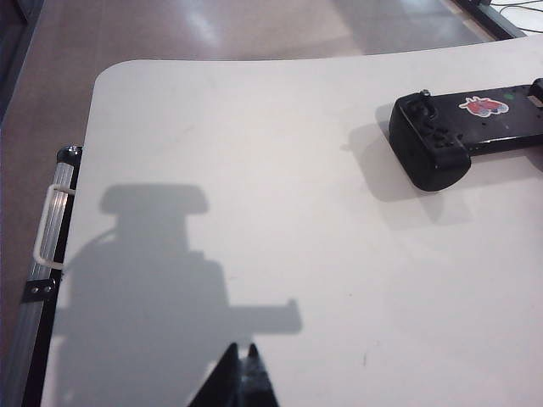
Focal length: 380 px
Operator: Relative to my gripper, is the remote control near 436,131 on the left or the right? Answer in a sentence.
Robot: That's right.
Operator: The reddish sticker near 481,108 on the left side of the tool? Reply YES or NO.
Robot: NO.
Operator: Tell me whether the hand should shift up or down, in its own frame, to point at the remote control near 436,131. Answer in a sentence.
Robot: It's down.
